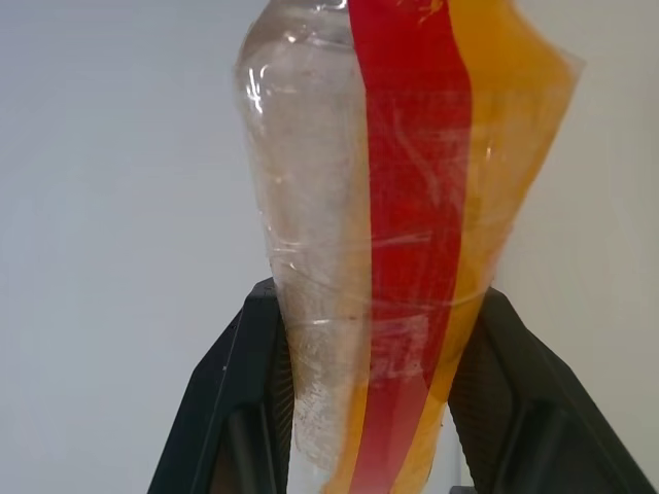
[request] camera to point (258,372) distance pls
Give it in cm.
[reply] 6.2 cm
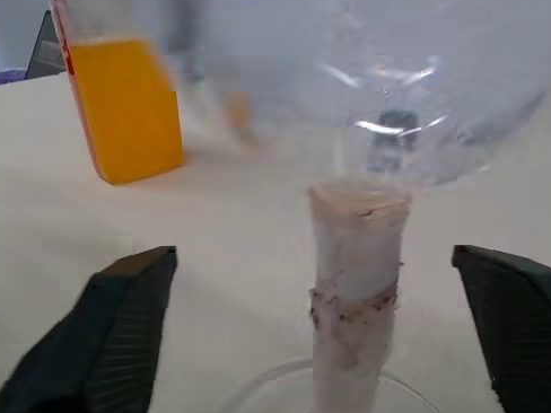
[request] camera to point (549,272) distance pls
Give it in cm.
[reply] 7.6 cm
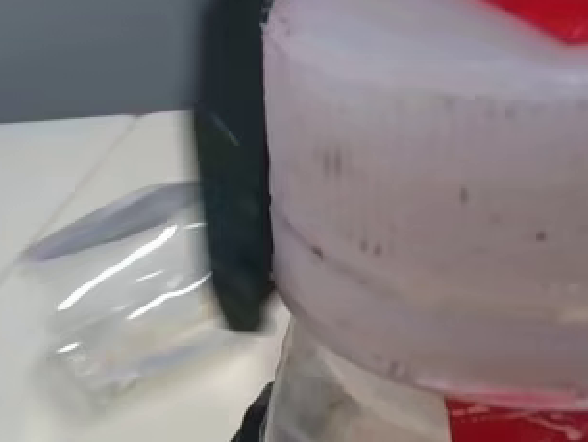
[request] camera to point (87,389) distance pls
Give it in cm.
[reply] 31.9 cm
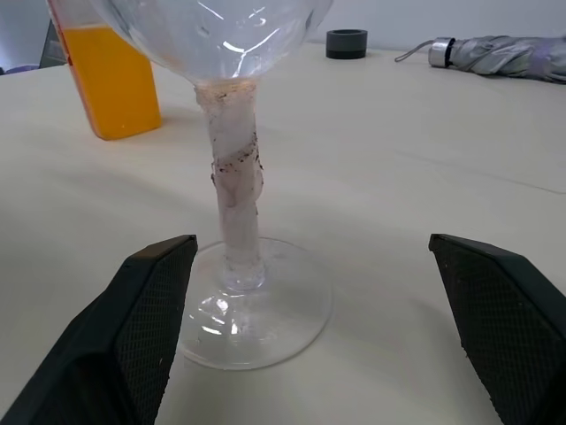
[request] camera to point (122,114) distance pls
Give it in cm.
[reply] 29.4 cm
